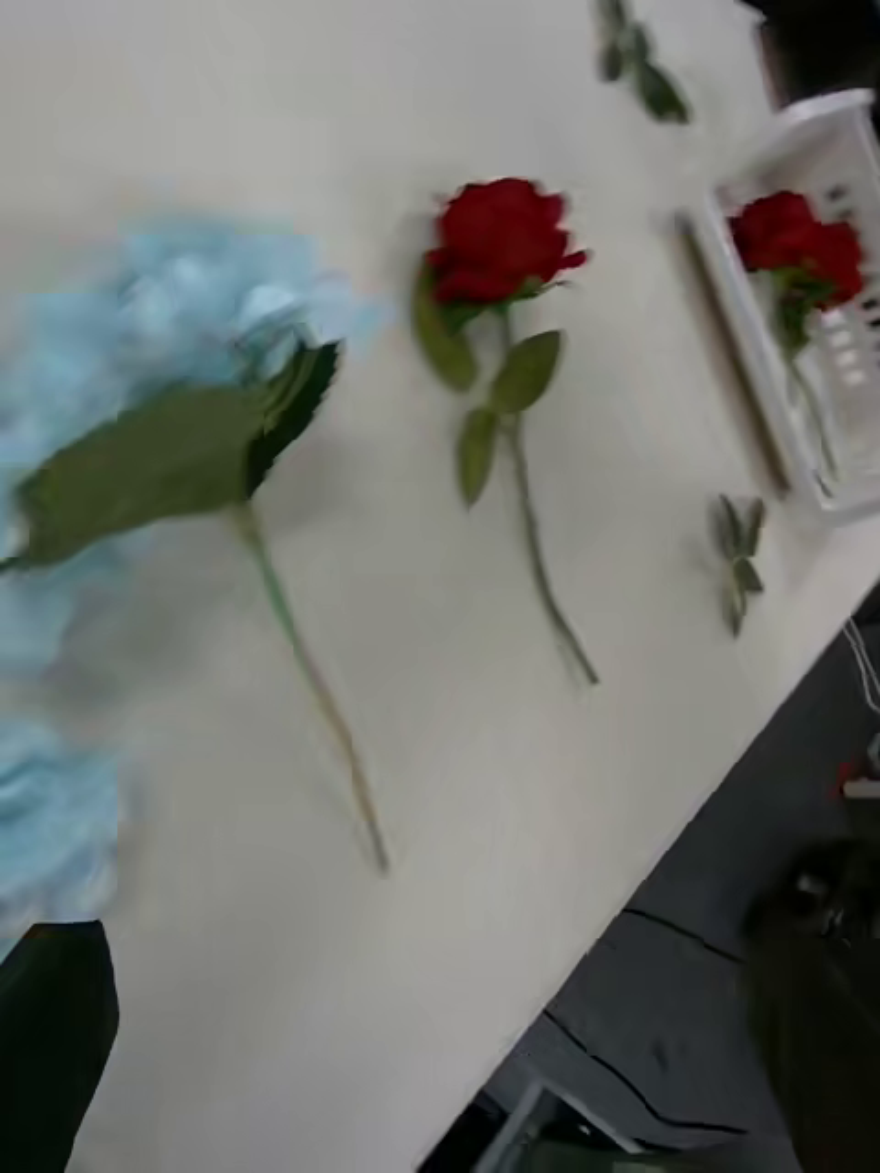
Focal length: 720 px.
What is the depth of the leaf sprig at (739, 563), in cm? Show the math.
Actual size ~ 11.7 cm
Edge pixels: (739, 510), (739, 633)
Size in the image = 633 - 510 = 123 px
Depth = focal length * actual size / size in the image = 720 * 11.7 / 123 = 68.5 cm
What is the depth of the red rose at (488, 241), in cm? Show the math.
Actual size ~ 8.1 cm
Edge pixels: (432, 265), (564, 210)
Size in the image = sqrt((564 - 432)**2 + (265 - 210)**2) = 143 px
Depth = focal length * actual size / size in the image = 720 * 8.1 / 143 = 40.8 cm
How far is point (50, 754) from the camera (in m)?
0.219
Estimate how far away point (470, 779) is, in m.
0.397
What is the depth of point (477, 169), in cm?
47.6
